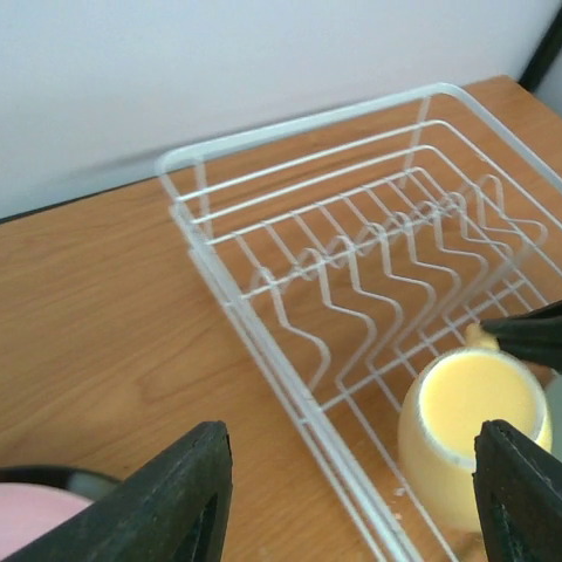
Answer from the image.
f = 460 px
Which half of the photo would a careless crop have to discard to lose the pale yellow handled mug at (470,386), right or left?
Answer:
Right.
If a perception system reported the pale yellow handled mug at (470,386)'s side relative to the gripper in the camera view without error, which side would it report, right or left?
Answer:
Right.
